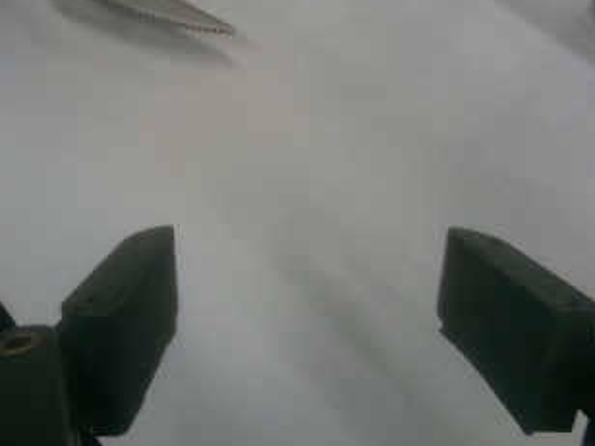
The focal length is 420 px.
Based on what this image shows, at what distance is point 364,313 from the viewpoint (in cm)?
15.8

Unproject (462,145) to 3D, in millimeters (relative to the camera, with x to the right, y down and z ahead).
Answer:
(66, -31, 174)

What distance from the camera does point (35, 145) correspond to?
0.18m

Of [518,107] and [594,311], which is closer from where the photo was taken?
[594,311]

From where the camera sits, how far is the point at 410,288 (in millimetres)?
160

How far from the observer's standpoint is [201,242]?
16.7cm

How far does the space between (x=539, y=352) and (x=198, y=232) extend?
0.414 feet

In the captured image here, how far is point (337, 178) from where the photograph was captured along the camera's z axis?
172 mm

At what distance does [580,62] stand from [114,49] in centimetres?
20.4

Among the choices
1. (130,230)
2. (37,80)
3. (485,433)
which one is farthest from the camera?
(37,80)

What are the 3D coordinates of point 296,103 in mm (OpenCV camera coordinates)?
(-1, -52, 181)

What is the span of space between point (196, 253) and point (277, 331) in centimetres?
4.4

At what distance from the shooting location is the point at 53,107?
0.18m

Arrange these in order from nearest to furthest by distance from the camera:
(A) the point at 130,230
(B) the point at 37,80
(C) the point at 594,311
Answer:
(C) the point at 594,311 → (A) the point at 130,230 → (B) the point at 37,80

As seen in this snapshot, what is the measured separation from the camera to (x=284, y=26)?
191 millimetres

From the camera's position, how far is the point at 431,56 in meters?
0.18

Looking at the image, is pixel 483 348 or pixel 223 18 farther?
pixel 223 18

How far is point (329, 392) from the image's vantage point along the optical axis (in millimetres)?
151

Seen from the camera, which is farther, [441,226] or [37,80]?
[37,80]

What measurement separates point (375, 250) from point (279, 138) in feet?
0.20

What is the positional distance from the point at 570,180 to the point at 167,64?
176mm

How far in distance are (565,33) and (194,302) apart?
19.1 cm

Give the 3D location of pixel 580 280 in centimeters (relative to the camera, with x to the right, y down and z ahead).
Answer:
(10.3, 2.1, 15.9)
